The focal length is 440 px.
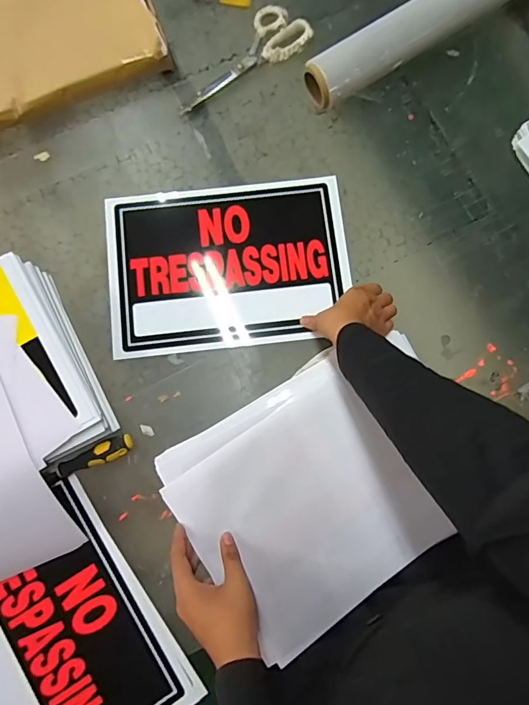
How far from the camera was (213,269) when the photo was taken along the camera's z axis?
671mm

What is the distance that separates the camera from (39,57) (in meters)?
0.715

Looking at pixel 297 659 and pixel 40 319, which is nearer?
pixel 297 659

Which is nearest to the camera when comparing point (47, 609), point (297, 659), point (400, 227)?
point (297, 659)

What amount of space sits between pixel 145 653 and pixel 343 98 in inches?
33.58

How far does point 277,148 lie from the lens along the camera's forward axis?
28.34 inches

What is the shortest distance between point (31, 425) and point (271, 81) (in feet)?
2.093

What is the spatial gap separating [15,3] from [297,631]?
1006mm

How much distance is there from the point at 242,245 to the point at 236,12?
415mm

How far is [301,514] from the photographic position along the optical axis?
54.6cm

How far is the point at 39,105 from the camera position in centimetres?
71.3

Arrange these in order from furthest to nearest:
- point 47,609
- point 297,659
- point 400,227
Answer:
point 400,227 > point 47,609 > point 297,659

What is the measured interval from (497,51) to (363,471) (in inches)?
29.16

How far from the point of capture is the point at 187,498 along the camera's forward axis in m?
0.561

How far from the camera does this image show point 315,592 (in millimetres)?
532

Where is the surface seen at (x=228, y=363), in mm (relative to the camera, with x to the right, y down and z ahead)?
(-50, 17, 637)

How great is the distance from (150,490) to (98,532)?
3.36 inches

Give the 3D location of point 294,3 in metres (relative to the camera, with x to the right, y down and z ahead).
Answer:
(0.053, -0.599, 0.787)

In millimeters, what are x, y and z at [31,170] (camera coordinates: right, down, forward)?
(-362, -282, 716)

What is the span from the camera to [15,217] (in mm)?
700

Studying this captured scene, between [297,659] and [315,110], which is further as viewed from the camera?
[315,110]

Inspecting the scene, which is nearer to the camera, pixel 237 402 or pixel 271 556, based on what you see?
pixel 271 556

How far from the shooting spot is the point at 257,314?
65.6cm
